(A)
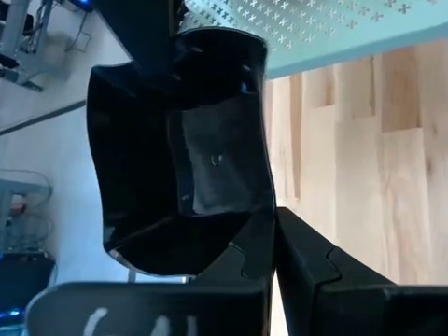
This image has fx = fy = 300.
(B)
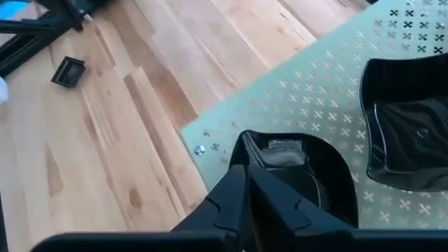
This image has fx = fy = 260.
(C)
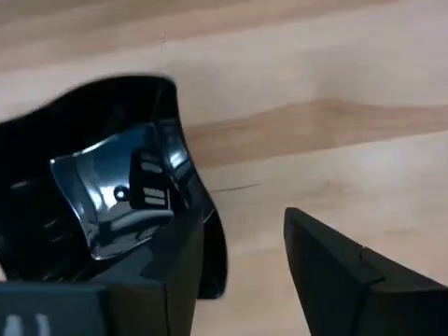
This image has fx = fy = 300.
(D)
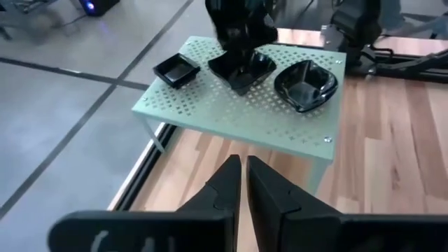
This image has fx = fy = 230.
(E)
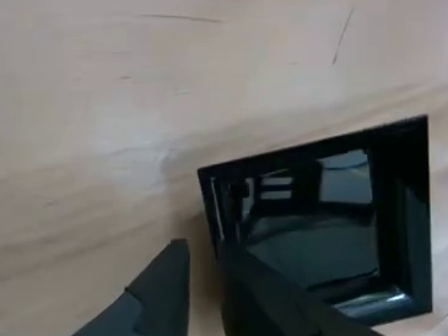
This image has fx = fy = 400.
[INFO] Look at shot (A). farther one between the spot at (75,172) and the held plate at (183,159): the spot at (75,172)
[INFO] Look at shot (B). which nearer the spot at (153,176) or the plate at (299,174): the plate at (299,174)
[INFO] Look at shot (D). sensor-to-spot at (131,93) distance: 6.6 feet
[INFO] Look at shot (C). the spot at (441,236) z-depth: 0.5 feet
